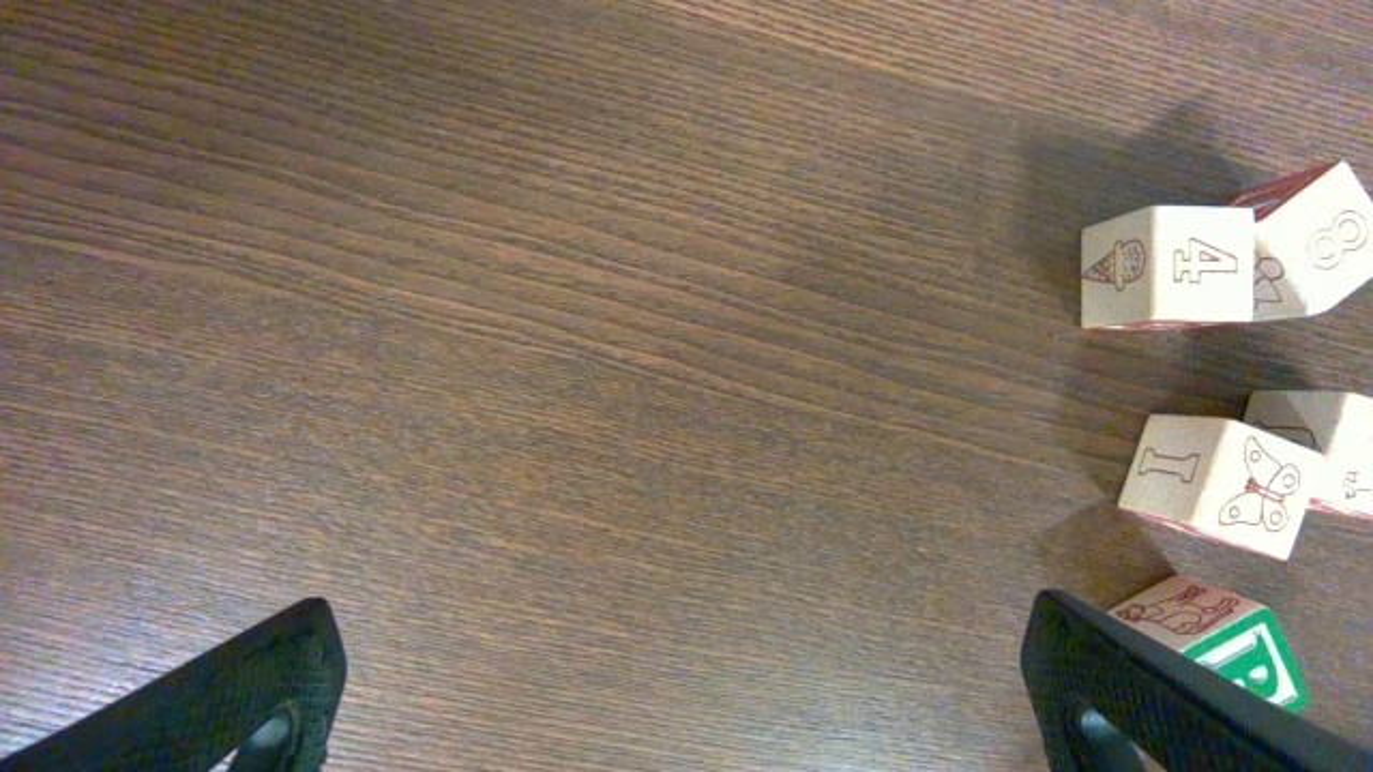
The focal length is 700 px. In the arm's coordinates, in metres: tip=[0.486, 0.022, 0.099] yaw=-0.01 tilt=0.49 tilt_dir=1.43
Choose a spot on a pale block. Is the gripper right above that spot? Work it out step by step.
Pale block: pixel (1170, 254)
Where the gripper would land: (658, 515)
Gap right in the image ~ 0.132 m
Gap up in the image ~ 0.073 m
Image right, in the arm's axes = (cos(yaw), sin(yaw)) = (cos(-0.01), sin(-0.01)) = (1.000, -0.010)
Image up, in the arm's axes = (-sin(yaw), cos(yaw)) = (0.010, 1.000)
Move = gap right * image right + gap up * image up = 0.132 * (1.000, -0.010) + 0.073 * (0.010, 1.000) = (0.133, 0.072) m
Goal = tip + move = (0.486, 0.022) + (0.133, 0.072) = (0.619, 0.094) m
Length of the move = sqrt(0.133**2 + 0.072**2) = 0.151 m
Lined up (within 0.02 m)? 0.151 >= 0.02, so no
